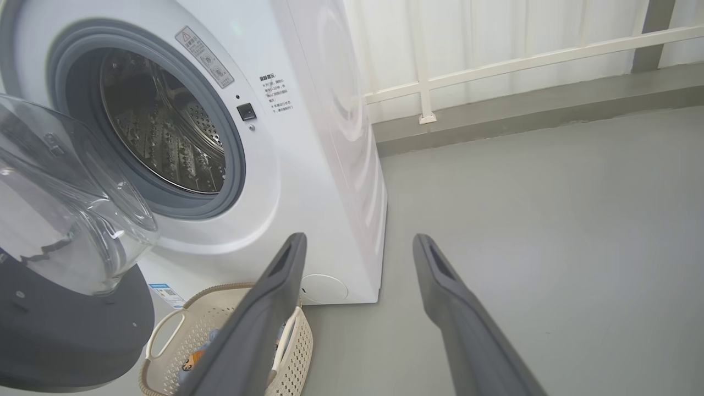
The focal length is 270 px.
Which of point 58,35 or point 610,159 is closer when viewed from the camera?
point 58,35

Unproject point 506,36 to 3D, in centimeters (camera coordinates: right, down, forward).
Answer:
(60.4, -70.7, 102.3)

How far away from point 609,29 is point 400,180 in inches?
37.12

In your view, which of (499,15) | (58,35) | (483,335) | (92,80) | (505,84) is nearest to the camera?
(483,335)

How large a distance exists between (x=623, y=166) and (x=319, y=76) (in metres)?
0.895

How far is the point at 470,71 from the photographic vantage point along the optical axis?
108.1 cm

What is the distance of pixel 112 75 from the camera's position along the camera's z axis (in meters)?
0.532

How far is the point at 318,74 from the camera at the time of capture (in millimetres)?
396

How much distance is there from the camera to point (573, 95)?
3.369 ft

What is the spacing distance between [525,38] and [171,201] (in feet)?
4.168

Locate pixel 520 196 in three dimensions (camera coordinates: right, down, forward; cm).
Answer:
(48.4, -6.5, 76.6)

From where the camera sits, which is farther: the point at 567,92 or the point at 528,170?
the point at 567,92

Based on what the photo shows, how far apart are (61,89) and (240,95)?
1.005 feet

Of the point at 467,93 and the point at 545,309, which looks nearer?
the point at 545,309

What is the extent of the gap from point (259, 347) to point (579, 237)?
2.516 feet

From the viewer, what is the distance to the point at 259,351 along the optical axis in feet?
0.218

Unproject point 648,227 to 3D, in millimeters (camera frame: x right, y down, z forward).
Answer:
(663, 18, 571)

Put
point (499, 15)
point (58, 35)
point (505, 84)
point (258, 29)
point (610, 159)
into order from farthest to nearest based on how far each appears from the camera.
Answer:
point (505, 84) → point (499, 15) → point (610, 159) → point (58, 35) → point (258, 29)

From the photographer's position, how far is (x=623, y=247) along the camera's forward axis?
1.815ft

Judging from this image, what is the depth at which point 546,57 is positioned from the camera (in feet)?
3.292

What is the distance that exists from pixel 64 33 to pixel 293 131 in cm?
34.9

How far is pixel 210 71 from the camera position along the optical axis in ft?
1.165

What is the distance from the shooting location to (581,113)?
38.11 inches
